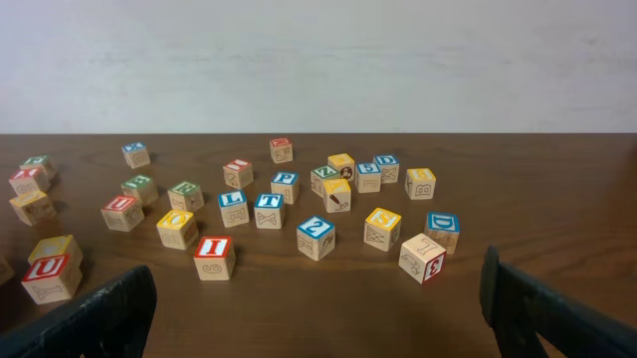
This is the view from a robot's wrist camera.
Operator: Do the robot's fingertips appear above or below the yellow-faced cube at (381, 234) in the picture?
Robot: below
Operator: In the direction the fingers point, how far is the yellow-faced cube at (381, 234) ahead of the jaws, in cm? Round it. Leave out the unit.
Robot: 21
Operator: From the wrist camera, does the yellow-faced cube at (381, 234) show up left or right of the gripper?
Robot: right
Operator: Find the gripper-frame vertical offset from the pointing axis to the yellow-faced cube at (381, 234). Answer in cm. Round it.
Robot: down by 12
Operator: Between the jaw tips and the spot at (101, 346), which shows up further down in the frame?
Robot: the spot at (101, 346)
